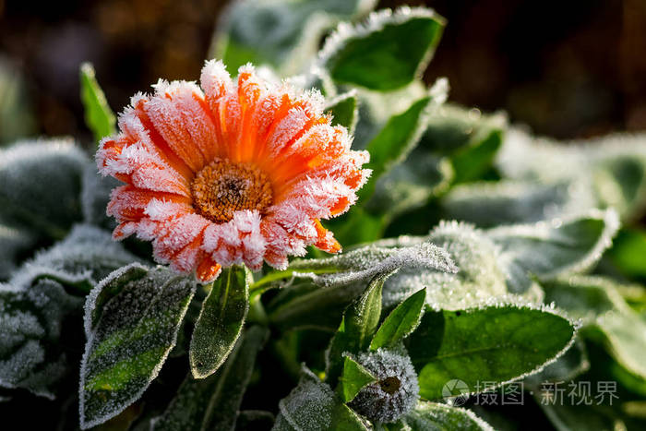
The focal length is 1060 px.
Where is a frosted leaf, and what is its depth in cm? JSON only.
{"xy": [486, 344], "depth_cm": 22.9}
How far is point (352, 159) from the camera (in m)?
0.20
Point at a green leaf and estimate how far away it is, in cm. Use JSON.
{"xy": [363, 265], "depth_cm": 21.6}
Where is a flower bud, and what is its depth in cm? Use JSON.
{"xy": [387, 387], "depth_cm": 21.6}
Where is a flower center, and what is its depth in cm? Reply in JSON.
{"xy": [230, 190], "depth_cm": 21.3}
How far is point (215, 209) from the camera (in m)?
0.21
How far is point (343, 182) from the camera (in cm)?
20.4
